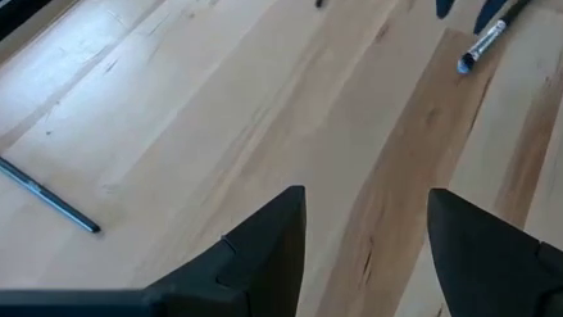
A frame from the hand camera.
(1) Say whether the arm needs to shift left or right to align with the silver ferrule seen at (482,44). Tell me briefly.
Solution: Relative to the end effector, the silver ferrule seen at (482,44) falls on the right.
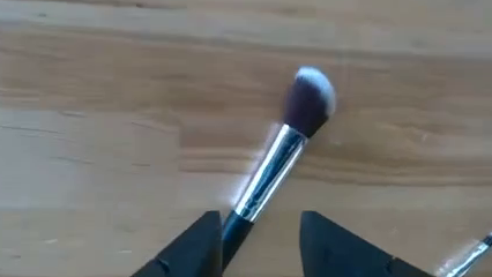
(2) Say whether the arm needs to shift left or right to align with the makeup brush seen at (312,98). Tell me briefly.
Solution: Relative to the end effector, the makeup brush seen at (312,98) falls on the right.
